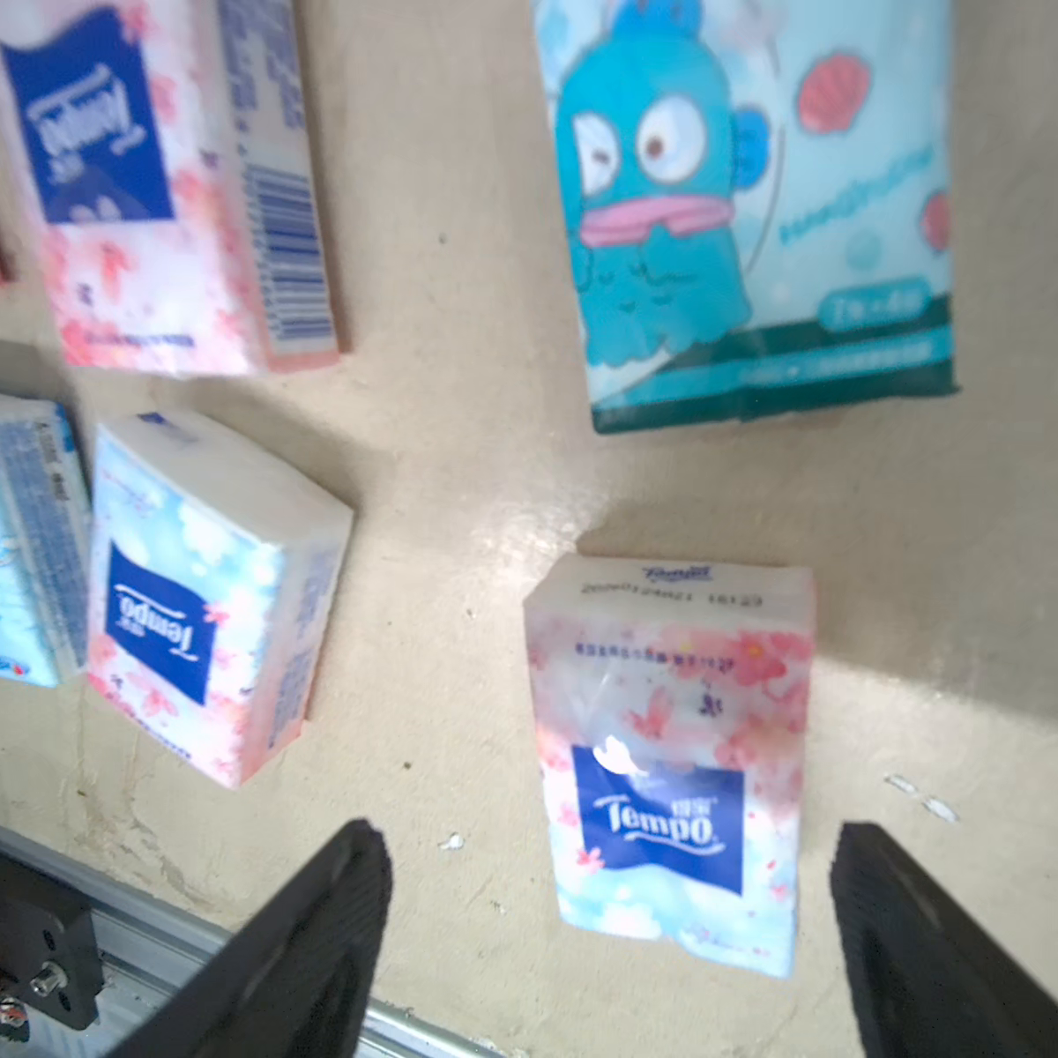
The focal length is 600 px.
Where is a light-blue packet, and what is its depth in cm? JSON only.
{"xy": [753, 160], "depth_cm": 7.9}
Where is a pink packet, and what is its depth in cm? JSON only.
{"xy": [147, 93], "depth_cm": 9.8}
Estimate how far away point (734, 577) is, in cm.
11.9
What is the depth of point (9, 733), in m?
0.23
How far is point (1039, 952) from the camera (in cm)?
13.4
